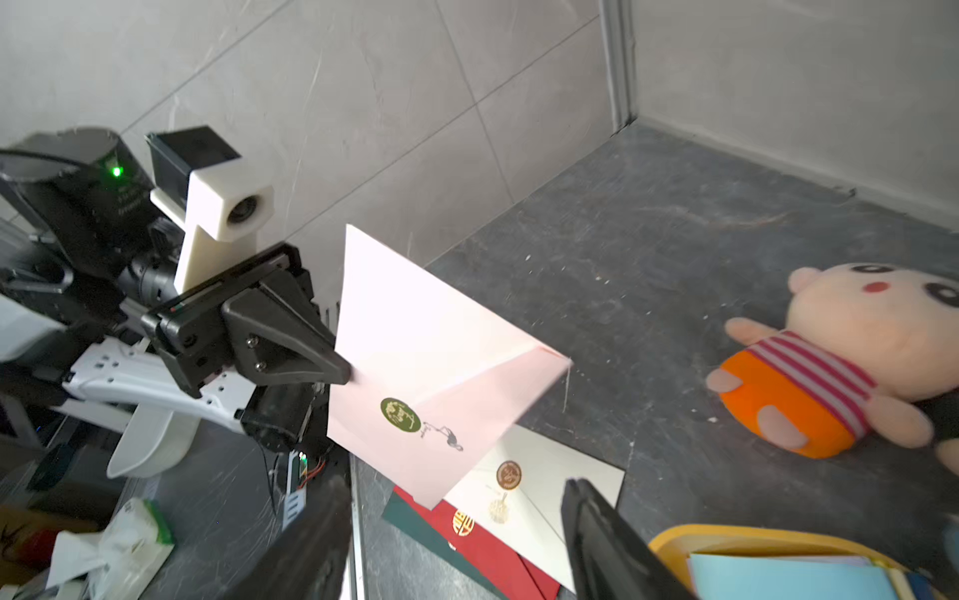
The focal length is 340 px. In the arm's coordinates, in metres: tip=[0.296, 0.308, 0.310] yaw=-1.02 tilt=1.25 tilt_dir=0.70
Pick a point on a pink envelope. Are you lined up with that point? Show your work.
Pink envelope: pixel (451, 373)
Going straight down, the gripper lands at: (601, 595)
Gap right in the image: about -0.024 m
Gap up in the image: about 0.064 m
Image right, in the arm's axes = (cos(yaw), sin(yaw)) = (cos(-1.02), sin(-1.02)) = (0.523, -0.852)
Image up, in the arm's axes = (-sin(yaw), cos(yaw)) = (0.852, 0.523)
Move = gap right * image right + gap up * image up = -0.024 * (0.523, -0.852) + 0.064 * (0.852, 0.523) = (0.042, 0.054) m
Goal = tip + move = (0.296, 0.308) + (0.042, 0.054) = (0.338, 0.362) m
Length of the move = sqrt(0.042^2 + 0.054^2) = 0.068 m
Lined up (within 0.02 m)? 0.068 >= 0.02, so no
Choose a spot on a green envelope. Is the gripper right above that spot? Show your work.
Green envelope: pixel (401, 515)
Going straight down, the gripper lands at: (601, 595)
Gap right in the image: about -0.219 m
Gap up in the image: about 0.076 m
Image right, in the arm's axes = (cos(yaw), sin(yaw)) = (cos(-1.02), sin(-1.02)) = (0.523, -0.852)
Image up, in the arm's axes = (-sin(yaw), cos(yaw)) = (0.852, 0.523)
Move = gap right * image right + gap up * image up = -0.219 * (0.523, -0.852) + 0.076 * (0.852, 0.523) = (-0.050, 0.226) m
Goal = tip + move = (0.296, 0.308) + (-0.050, 0.226) = (0.246, 0.534) m
Length of the move = sqrt((-0.050)^2 + 0.226^2) = 0.231 m
Lined up (within 0.02 m)? 0.231 >= 0.02, so no
